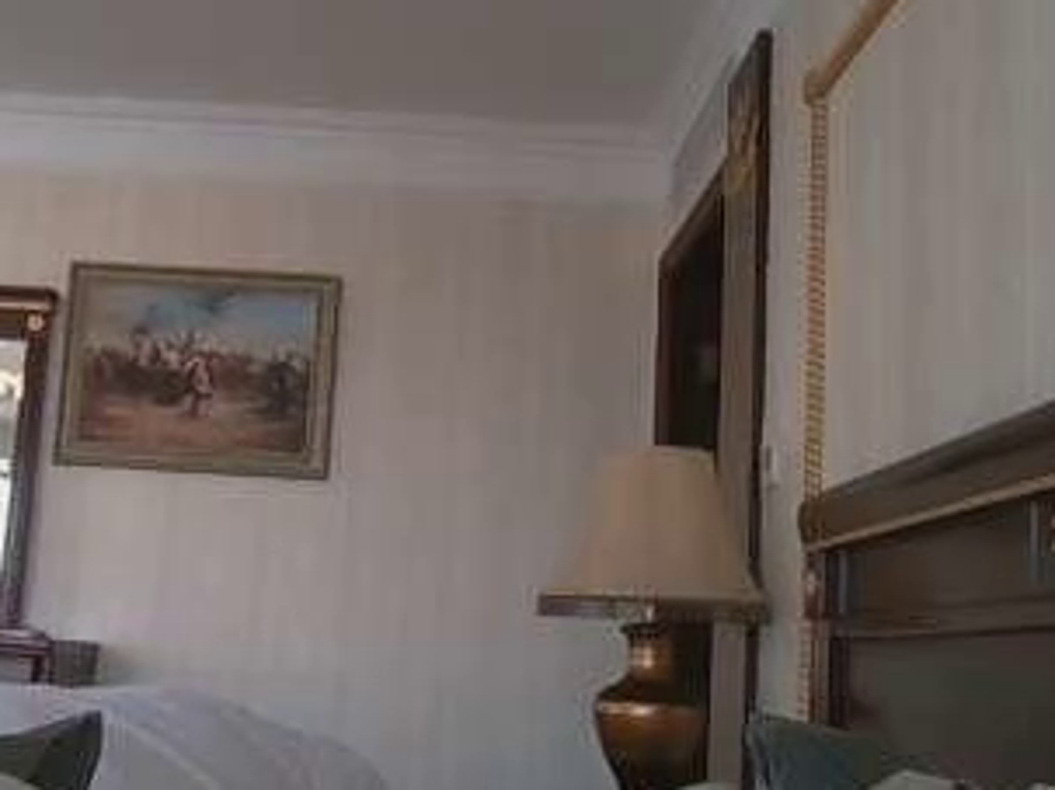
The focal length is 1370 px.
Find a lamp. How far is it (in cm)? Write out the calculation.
Pixel: (652, 558)
Endpoints: (602, 467), (701, 743)
Size in the image = sqrt((701 - 602)^2 + (743 - 467)^2) = 293 px
Real size ≈ 53.4 cm
Depth = focal length * real size / size in the image = 1370 * 53.4 / 293 = 249.7 cm
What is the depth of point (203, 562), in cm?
387.5
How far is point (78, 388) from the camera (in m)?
3.962
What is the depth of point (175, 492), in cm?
391.2
